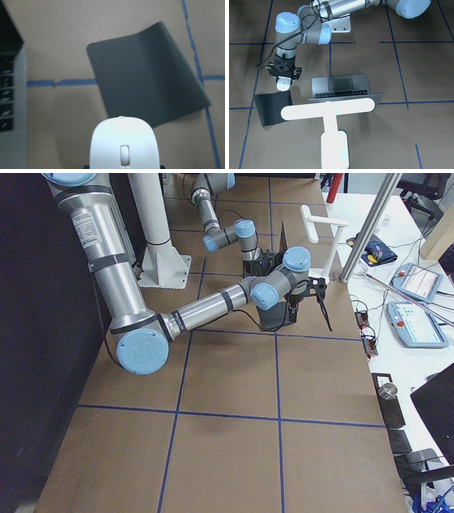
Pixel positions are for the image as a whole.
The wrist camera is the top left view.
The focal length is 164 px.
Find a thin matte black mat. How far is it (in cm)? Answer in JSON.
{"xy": [147, 81], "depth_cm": 27.7}
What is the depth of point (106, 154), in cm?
13.3
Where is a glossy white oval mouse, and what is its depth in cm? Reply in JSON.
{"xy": [122, 140], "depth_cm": 13.6}
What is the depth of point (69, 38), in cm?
27.0
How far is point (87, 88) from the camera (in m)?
0.26
